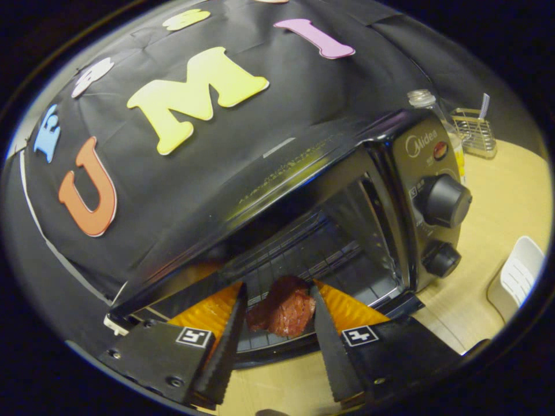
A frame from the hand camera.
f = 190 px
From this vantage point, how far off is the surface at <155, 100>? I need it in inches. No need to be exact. 14
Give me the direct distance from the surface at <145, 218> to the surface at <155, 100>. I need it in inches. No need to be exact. 16
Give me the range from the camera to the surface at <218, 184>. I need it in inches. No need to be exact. 18
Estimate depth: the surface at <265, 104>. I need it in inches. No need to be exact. 16
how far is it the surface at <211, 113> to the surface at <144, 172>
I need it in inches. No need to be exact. 10
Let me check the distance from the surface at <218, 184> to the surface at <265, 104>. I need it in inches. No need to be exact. 10
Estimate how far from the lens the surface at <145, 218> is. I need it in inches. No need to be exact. 17
